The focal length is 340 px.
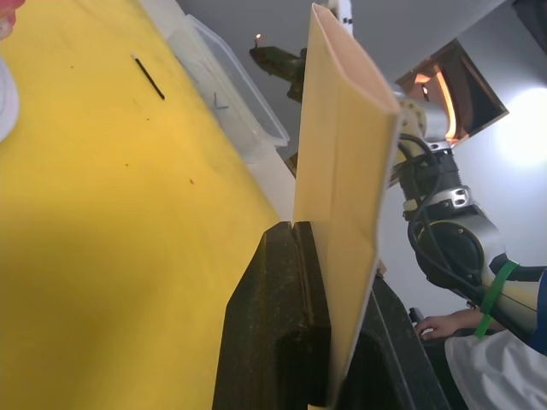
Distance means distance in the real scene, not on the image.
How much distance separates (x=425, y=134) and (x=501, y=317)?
0.603 feet

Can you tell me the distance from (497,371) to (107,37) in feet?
3.614

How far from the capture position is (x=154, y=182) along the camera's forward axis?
0.240 meters

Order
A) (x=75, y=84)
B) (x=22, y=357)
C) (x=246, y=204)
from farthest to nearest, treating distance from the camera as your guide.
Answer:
(x=246, y=204) → (x=75, y=84) → (x=22, y=357)

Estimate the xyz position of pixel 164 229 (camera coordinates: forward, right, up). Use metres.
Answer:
(0.222, -0.075, -0.017)

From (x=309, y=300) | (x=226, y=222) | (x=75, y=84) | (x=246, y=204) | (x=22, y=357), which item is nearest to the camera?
(x=309, y=300)

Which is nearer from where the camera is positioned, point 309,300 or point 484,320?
point 309,300

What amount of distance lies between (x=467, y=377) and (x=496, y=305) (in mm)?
749

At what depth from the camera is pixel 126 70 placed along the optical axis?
300 mm

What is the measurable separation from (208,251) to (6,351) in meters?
0.144

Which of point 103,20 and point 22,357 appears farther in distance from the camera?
point 103,20

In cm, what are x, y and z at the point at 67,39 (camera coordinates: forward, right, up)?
(24.9, -15.9, 12.3)

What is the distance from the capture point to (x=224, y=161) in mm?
382

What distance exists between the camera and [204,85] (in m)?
0.460

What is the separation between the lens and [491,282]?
30.5 cm

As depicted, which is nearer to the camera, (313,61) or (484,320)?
(313,61)

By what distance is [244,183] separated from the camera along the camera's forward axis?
1.296 ft

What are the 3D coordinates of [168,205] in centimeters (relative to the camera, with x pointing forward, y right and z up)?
(24.0, -7.9, -0.1)

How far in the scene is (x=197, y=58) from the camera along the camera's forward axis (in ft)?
1.489

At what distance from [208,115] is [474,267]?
33.6cm

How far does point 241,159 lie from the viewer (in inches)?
17.14

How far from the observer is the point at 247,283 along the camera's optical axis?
67 mm

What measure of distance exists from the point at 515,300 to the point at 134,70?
0.402 m
